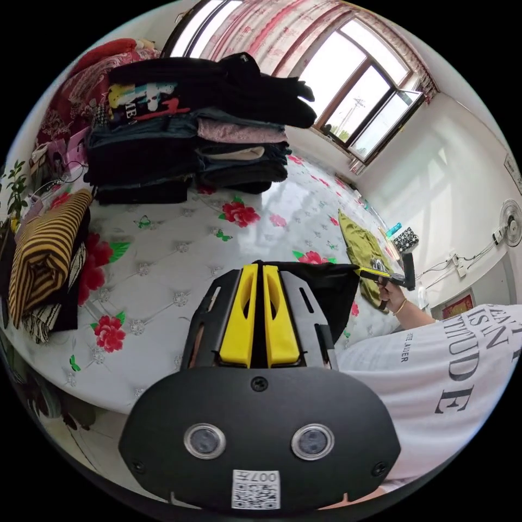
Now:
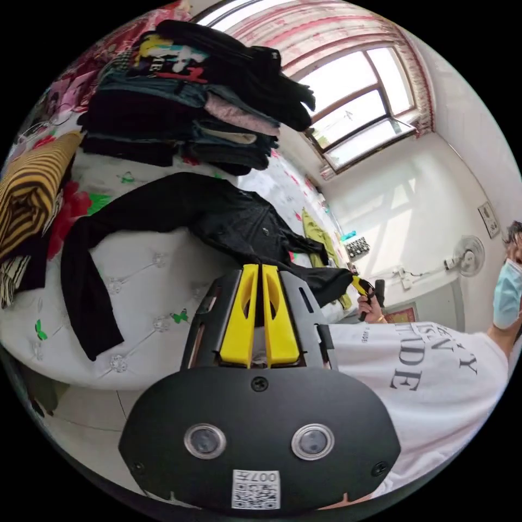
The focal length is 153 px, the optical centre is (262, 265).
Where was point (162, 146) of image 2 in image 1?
[174, 183]
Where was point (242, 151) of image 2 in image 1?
[255, 167]
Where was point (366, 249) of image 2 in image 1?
[415, 241]
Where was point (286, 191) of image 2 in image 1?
[317, 196]
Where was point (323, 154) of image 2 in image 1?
[347, 148]
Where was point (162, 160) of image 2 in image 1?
[176, 196]
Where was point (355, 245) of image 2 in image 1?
[402, 238]
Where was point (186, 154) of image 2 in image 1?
[201, 185]
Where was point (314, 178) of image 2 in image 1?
[345, 175]
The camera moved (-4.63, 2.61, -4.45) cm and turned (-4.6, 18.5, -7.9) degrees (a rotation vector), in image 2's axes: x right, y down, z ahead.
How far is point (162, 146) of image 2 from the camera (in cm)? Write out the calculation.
In image 1: (174, 183)
Lens distortion: too large to triangulate
Depth by eye ~ 30.2 cm
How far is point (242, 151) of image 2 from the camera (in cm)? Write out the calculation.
In image 1: (255, 167)
Lens distortion: too large to triangulate
Depth by eye ~ 46.8 cm
